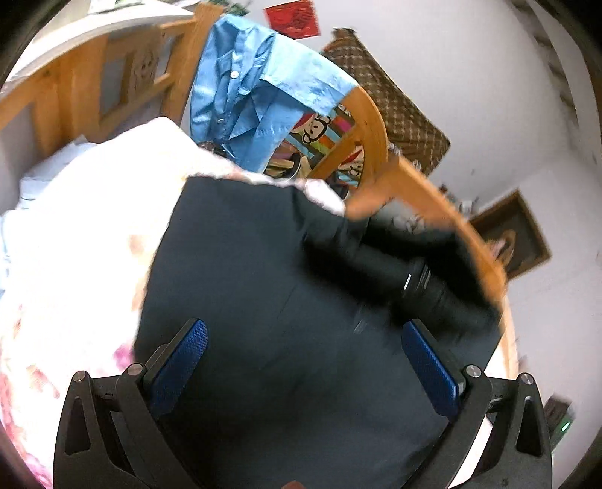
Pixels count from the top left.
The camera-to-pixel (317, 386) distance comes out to 15.9cm.
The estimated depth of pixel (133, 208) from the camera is 13.5cm.
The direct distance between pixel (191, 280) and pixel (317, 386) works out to 12.4cm.
